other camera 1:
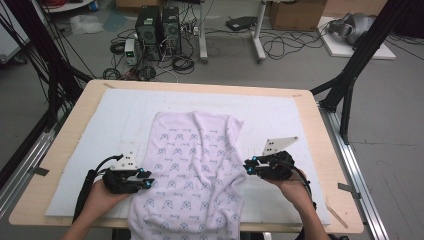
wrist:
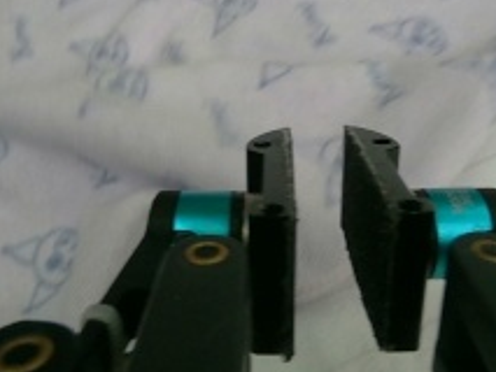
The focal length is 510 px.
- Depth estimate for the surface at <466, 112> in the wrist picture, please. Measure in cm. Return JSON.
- {"answer_cm": 17.8}
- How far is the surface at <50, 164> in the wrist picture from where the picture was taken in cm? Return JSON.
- {"answer_cm": 18.5}
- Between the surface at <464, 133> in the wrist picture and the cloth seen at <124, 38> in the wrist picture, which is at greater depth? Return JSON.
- {"answer": "cloth seen at <124, 38> in the wrist picture"}
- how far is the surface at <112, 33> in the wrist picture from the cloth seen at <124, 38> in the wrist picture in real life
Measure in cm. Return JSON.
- {"answer_cm": 0.6}
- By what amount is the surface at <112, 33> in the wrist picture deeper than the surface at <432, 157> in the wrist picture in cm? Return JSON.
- {"answer_cm": 3.9}
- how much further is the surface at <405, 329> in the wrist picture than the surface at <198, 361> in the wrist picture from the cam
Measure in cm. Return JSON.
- {"answer_cm": 3.0}
